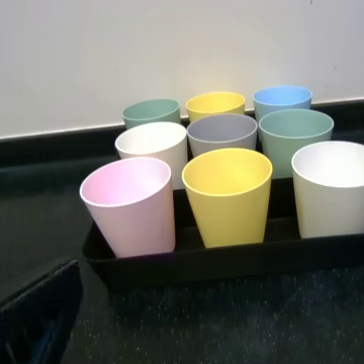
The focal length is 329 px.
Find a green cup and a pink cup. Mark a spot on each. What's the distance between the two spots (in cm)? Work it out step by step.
Green cup: pixel (296, 139), depth: about 30.8 cm
Pink cup: pixel (130, 206), depth: about 24.7 cm
Gap in the image plane: about 15.1 cm
Depth gap = 30.8 - 24.7 = 6.1 cm
Distance = sqrt(gap in the image plane^2 + depth gap^2) = sqrt(15.1^2 + 6.1^2) = 16.3 cm
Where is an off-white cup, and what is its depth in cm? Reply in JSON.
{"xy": [340, 190], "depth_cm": 24.0}
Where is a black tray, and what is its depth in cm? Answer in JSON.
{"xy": [236, 262], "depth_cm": 27.1}
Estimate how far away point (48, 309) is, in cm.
9.0
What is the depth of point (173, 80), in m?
0.459
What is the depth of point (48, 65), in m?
0.445
